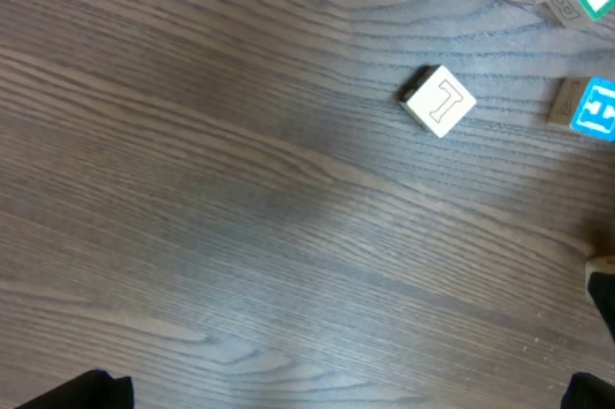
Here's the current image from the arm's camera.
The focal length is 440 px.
1. Turn this picture through a half turn: is the white cube located at (439, 101) then on the left or right of it?
left
2. Suppose another picture is butted against this photo's right edge. Is the white cube located at (439, 101) nearer that shared border than the opposite edge?
yes
3. If the camera were level and pointing due north, would the bright blue printed cube located at (594, 101) be toward the east or west?
east
